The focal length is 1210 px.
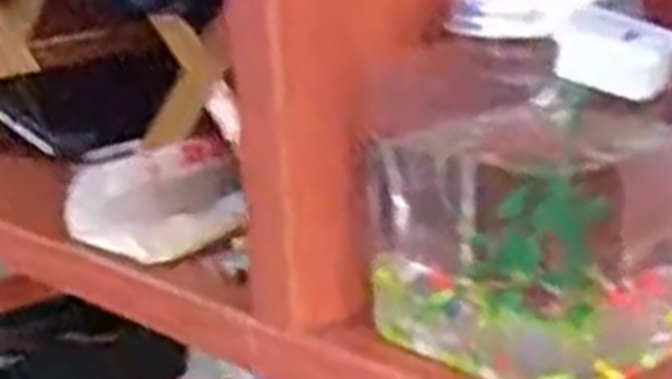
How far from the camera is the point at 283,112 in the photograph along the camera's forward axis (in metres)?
0.38

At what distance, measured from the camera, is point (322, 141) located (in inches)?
15.13

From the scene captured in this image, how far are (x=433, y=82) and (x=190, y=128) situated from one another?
0.15m

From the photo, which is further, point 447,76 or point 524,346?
point 447,76

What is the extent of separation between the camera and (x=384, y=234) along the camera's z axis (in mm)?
392

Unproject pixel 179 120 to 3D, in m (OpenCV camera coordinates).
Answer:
(-0.064, -0.028, 0.498)

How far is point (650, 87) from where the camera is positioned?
0.30m

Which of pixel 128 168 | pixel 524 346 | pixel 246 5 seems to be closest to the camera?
pixel 524 346

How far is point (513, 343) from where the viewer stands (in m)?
0.34

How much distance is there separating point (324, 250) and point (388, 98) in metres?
0.06

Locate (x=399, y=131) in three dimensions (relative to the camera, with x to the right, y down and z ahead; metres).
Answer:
(0.020, -0.018, 0.376)

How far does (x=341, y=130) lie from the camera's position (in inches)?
14.92

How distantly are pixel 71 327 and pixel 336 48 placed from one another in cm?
54.1

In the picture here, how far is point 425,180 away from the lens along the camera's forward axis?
1.262ft

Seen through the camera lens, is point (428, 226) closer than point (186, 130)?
Yes

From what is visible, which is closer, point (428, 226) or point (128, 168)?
point (428, 226)

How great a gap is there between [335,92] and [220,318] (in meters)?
0.09

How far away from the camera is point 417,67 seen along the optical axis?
370mm

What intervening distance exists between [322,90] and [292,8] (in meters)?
0.03

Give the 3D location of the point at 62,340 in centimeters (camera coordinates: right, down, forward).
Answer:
(-19.4, 10.7, 85.0)

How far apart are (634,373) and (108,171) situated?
232 mm

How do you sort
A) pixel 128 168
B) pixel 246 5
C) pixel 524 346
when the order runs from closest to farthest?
pixel 524 346
pixel 246 5
pixel 128 168

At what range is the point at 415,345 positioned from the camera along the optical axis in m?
0.36
